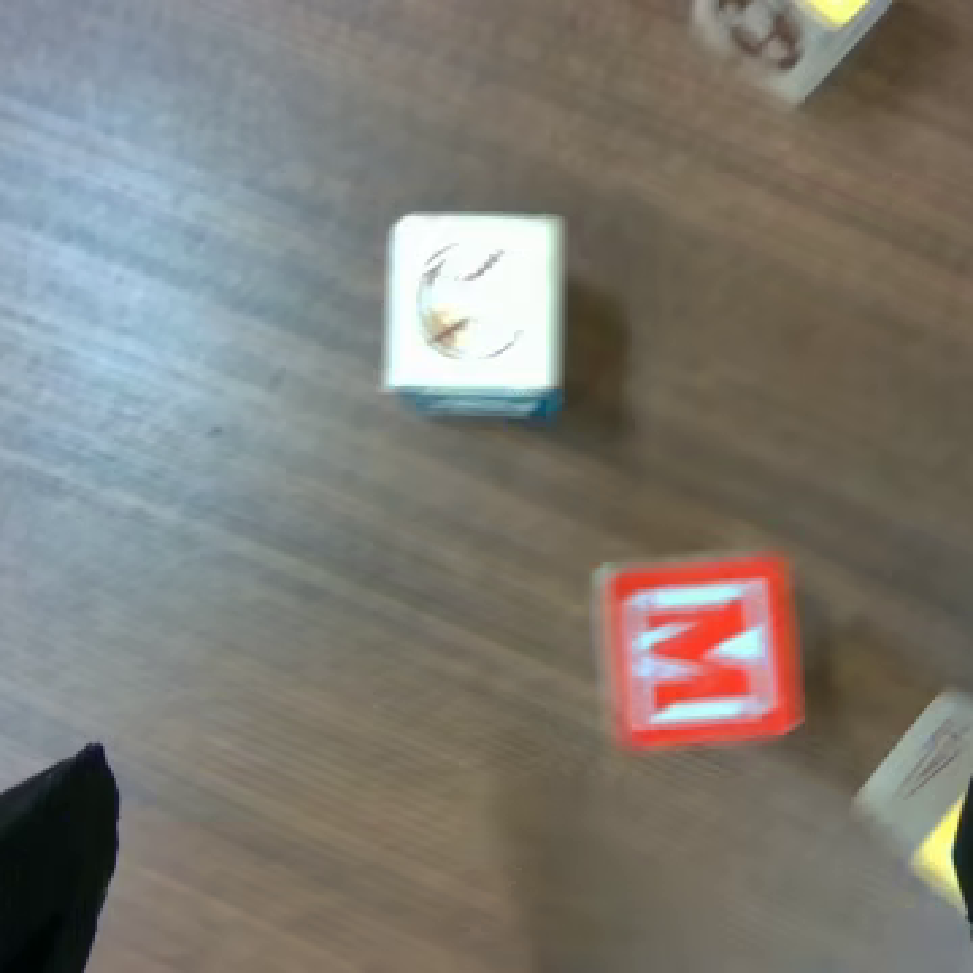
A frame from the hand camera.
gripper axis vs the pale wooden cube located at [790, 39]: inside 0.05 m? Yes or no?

no

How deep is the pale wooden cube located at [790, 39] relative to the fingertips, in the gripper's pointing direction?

~11.4 cm

